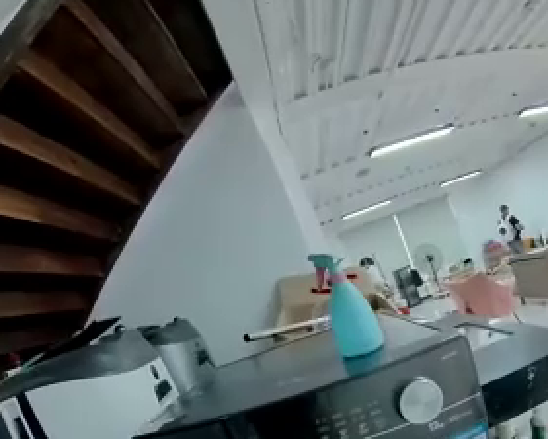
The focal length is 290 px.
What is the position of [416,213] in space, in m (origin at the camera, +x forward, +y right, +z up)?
(6.449, 3.089, 0.258)

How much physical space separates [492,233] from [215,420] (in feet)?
23.748

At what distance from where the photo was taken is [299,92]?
278.5 cm

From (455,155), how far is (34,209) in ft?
20.008

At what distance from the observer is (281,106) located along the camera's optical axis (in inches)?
106.87

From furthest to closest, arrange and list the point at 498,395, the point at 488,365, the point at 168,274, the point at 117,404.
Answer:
the point at 168,274 → the point at 488,365 → the point at 498,395 → the point at 117,404

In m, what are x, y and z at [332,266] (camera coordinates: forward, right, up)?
(0.526, 0.105, -0.080)

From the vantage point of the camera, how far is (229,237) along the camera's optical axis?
6.282 ft

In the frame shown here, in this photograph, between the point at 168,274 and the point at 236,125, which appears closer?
the point at 168,274

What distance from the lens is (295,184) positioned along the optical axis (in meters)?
2.449

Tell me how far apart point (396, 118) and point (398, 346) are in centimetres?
386.3

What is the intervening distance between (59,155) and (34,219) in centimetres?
32.6

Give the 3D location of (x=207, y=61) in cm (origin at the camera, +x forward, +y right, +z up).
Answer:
(193.7, -39.5, 104.0)

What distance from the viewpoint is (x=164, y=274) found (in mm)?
1838

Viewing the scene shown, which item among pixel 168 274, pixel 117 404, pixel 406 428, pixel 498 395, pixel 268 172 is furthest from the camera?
pixel 268 172

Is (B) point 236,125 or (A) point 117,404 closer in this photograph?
(A) point 117,404

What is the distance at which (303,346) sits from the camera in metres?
0.737

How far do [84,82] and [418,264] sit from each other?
6.529m

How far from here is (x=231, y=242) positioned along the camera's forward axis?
1905mm

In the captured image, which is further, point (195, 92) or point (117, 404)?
point (195, 92)

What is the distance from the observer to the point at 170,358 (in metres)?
1.153

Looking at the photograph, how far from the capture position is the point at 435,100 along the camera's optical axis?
3589 mm

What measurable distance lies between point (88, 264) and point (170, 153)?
92.0cm
